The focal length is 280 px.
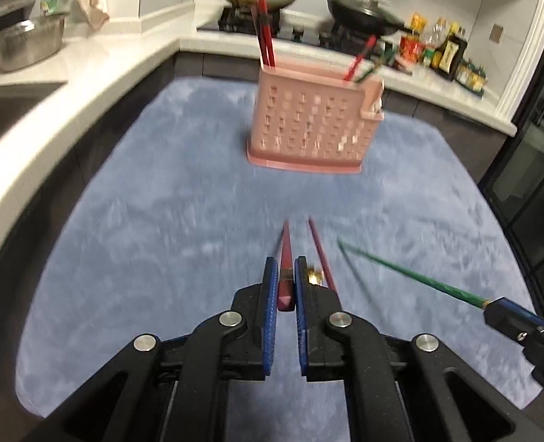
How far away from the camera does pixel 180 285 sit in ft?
0.884

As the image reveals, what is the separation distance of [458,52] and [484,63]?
0.270 metres

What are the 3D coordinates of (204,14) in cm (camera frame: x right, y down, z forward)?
(-30.9, -88.2, 94.9)

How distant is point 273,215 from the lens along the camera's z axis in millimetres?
352

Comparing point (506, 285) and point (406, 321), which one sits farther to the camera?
point (506, 285)

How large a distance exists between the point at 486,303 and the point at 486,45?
148.7 cm

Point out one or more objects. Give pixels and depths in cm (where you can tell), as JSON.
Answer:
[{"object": "blue mat", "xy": [149, 215], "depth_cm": 31.8}, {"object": "dark red chopstick", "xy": [285, 261]}]

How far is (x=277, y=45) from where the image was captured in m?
0.708

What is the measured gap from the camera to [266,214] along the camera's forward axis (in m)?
0.350

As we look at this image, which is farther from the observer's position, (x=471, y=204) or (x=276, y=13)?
(x=276, y=13)

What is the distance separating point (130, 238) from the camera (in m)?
0.292

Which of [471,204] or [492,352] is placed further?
[471,204]

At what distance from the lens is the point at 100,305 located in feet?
0.772

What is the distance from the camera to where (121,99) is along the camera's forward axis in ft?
1.524

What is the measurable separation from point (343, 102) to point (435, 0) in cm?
129.9

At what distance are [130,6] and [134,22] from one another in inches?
2.40

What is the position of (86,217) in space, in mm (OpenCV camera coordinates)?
(-232, 2, 296)

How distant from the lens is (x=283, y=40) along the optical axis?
75.7 centimetres
